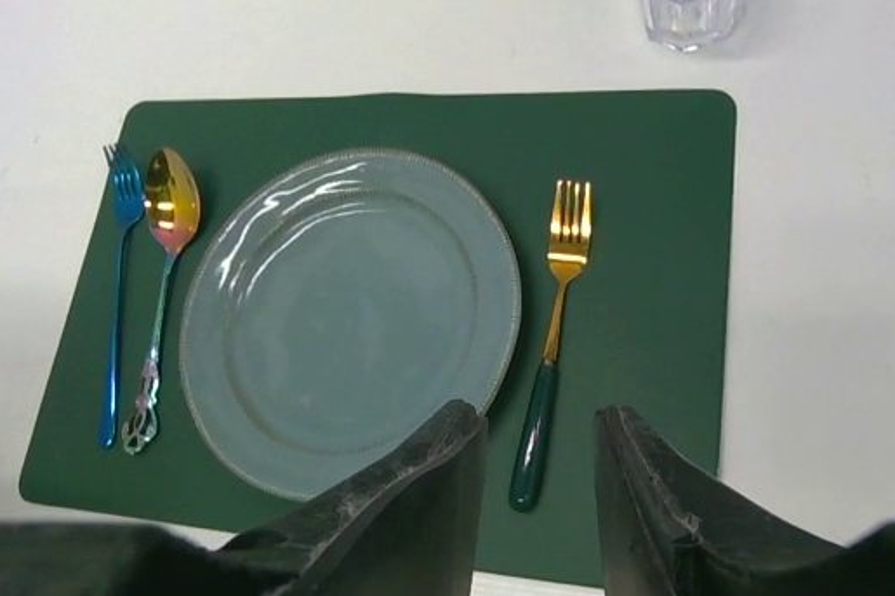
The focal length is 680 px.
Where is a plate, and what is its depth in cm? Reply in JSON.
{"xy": [350, 322], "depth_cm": 42.2}
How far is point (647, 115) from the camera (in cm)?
42.7
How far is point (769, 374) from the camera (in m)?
0.372
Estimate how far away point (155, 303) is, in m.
0.462
